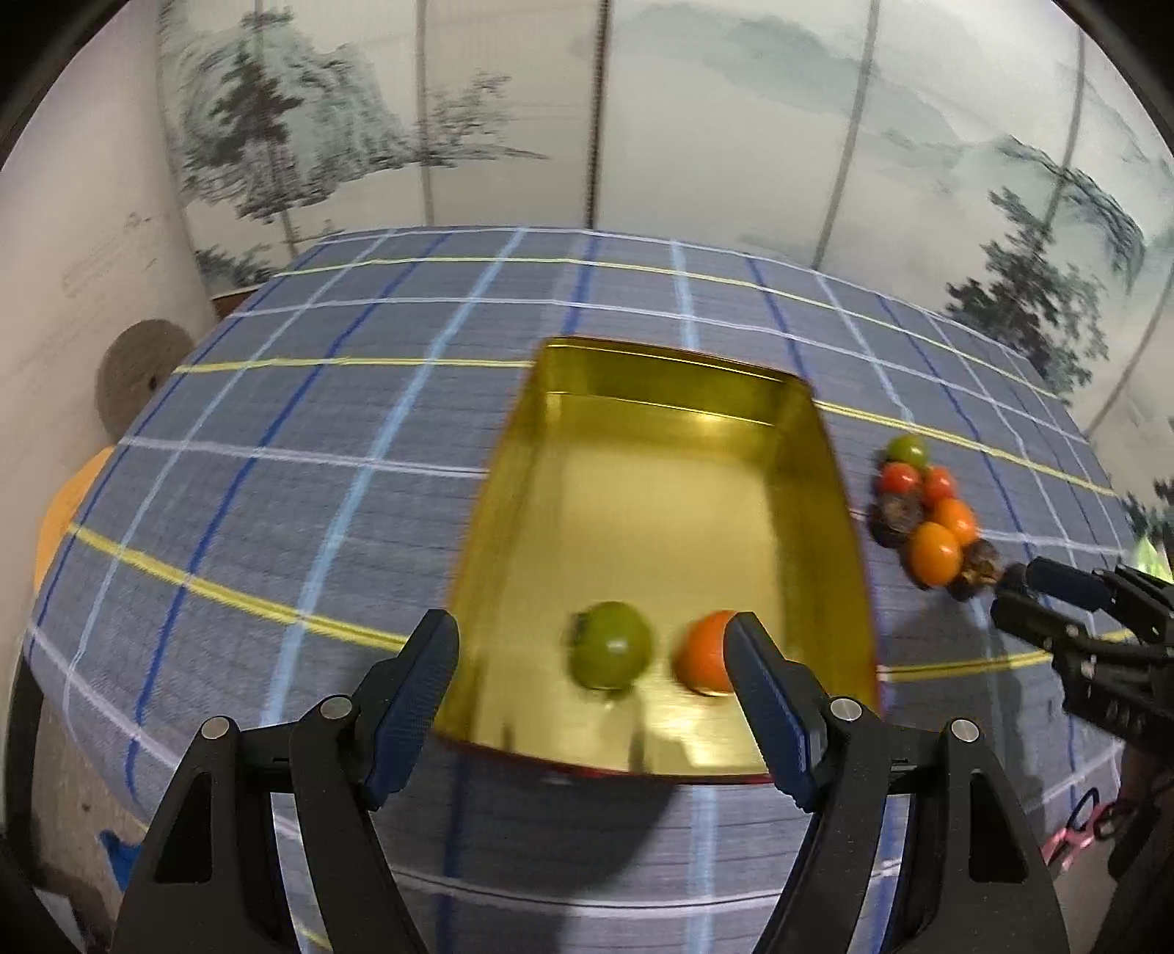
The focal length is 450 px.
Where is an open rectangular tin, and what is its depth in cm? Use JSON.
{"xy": [557, 470], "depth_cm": 26.5}
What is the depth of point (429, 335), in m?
0.355
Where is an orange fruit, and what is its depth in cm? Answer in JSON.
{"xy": [704, 654], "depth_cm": 17.4}
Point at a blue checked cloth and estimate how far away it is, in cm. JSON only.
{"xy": [293, 456], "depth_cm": 26.3}
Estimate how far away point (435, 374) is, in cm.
32.0
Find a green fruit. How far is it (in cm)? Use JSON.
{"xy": [610, 652], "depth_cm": 17.0}
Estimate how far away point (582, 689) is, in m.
0.188
